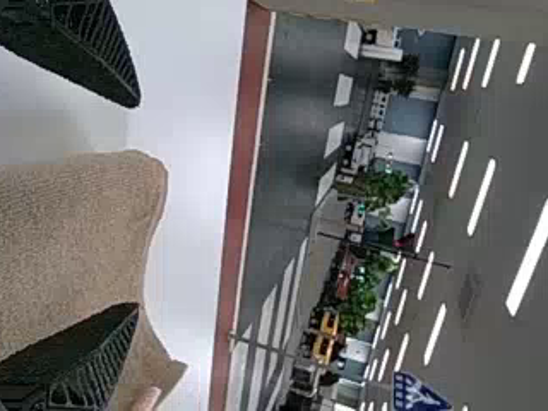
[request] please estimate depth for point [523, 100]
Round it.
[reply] 503 cm
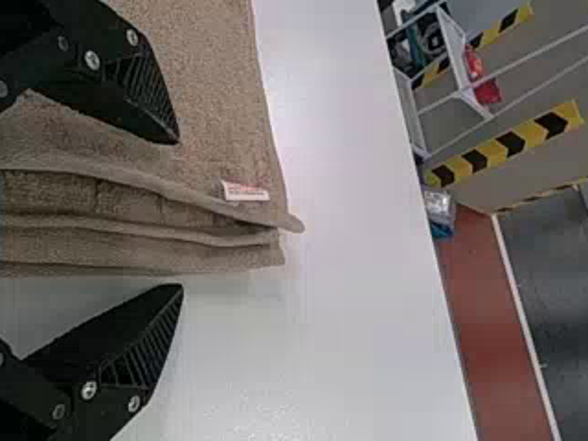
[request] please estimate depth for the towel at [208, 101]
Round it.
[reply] 24 cm
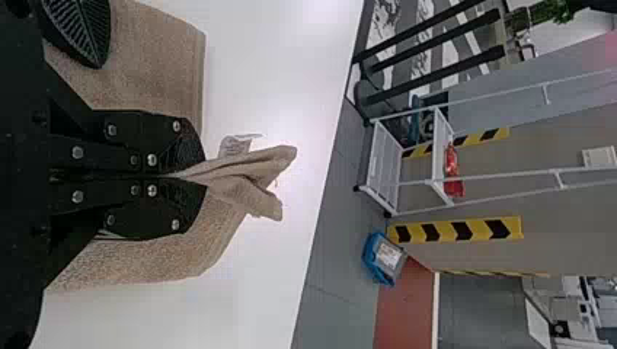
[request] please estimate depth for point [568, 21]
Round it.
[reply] 806 cm
